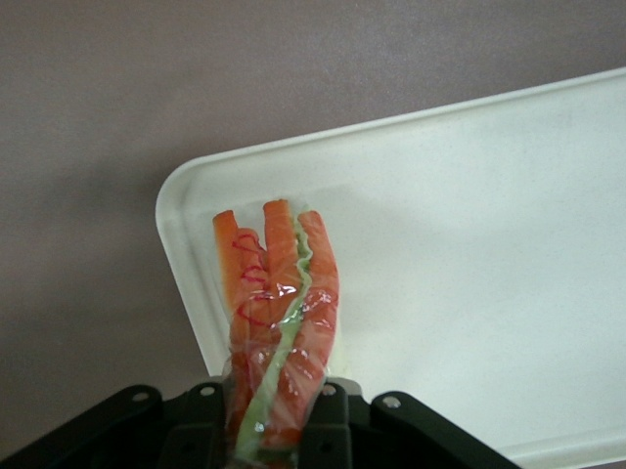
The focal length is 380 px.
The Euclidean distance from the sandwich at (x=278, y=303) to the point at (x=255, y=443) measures 5 cm.
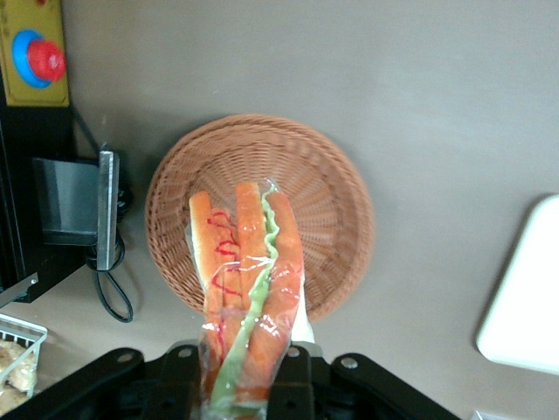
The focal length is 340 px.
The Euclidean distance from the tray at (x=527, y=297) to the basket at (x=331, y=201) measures 32 cm.
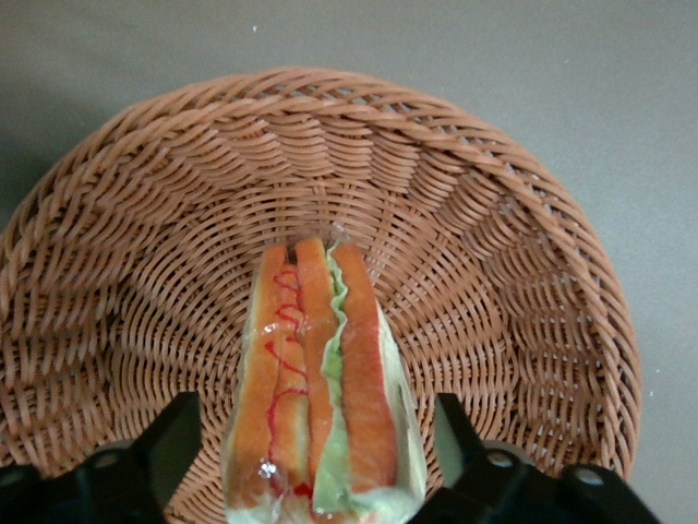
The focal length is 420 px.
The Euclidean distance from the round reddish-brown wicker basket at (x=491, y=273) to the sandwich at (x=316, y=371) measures 12 cm.
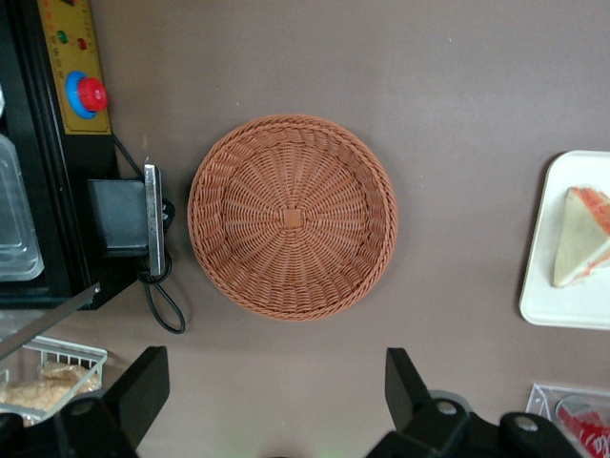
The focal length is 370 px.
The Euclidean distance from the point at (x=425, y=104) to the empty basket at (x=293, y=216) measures 24 cm.
